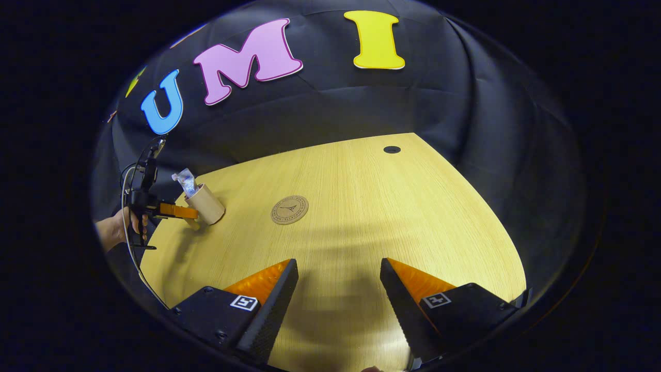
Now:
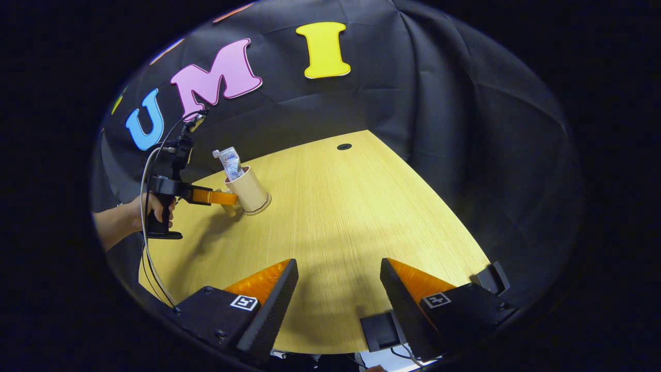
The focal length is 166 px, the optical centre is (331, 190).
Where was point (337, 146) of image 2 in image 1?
[384, 148]
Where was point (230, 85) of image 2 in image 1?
[264, 66]
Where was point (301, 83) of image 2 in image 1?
[348, 72]
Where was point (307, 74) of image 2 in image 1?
[356, 63]
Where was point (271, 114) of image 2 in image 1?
[310, 103]
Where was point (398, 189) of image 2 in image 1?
[459, 209]
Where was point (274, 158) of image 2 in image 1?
[309, 154]
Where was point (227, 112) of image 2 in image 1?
[258, 96]
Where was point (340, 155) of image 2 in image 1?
[385, 157]
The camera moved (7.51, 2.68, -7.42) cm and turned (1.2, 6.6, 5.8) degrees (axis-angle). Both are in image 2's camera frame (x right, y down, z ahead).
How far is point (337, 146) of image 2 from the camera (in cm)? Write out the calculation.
Same point in image 1: (384, 148)
Lens distortion: too large to triangulate
Estimated depth ≈ 59.1 cm
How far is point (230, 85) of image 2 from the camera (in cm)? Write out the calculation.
Same point in image 1: (264, 66)
Lens distortion: too large to triangulate
Estimated depth ≈ 38.7 cm
